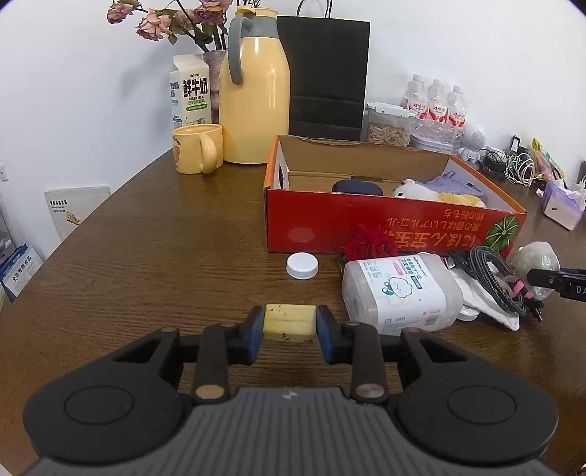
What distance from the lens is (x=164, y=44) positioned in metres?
0.546

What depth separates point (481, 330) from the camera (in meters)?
0.195

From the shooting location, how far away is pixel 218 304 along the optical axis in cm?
21.9

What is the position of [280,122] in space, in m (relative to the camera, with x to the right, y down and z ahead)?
(-0.020, -0.232, 0.481)

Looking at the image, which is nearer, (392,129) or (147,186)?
(147,186)

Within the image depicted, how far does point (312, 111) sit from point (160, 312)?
530mm

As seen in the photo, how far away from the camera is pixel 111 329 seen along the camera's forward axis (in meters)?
0.185

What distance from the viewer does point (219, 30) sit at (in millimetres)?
458

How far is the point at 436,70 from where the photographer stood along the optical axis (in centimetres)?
55.8

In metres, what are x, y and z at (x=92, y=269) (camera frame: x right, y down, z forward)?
(-0.217, 0.027, 0.241)

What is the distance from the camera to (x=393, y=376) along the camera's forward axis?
16.2 centimetres

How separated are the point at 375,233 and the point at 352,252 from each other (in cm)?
3.0

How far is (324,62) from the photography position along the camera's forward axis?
1.640 ft

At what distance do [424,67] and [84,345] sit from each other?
0.866 meters

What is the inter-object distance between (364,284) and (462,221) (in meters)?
0.155

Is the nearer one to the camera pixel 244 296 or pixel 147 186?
pixel 244 296

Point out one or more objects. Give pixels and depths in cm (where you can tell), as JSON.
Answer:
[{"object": "box", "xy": [388, 227], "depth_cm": 25.6}, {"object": "wooden table", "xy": [146, 264], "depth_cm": 25.5}, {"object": "clear wipes tub", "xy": [399, 293]}, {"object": "yellow block", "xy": [289, 322], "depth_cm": 13.6}, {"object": "dark case", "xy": [357, 188]}, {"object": "purple cloth", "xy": [454, 181], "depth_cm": 39.8}]

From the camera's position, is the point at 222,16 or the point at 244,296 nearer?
the point at 244,296
